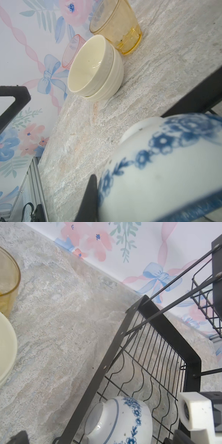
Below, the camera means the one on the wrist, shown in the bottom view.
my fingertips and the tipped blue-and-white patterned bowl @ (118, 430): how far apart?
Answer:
3.7 inches
